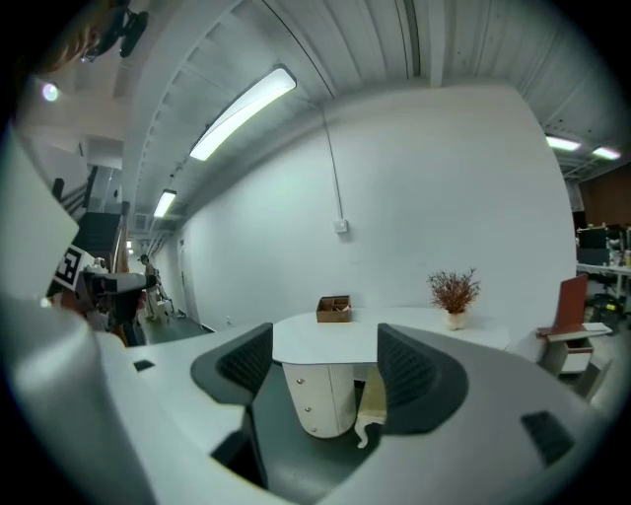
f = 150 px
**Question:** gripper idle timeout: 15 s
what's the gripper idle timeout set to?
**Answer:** The gripper idle timeout is set to 15 s.

**Question:** How far off is the spot at column 252, row 277 from whoever took this picture, in millimeters?
**Answer:** 1467 mm.

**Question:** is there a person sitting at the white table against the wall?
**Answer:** No, nobody is sitting there.

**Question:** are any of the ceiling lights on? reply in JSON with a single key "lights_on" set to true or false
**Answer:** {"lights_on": true}

**Question:** Tell me the distance between the camera and the spot at column 245, row 287. Report lengths in millimeters.
**Answer:** 1525 mm.

**Question:** is the table at column 326, row 339 closer than 400 mm to the camera
**Answer:** No.

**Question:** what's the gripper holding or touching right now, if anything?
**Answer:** The gripper isn't holding or touching anything.

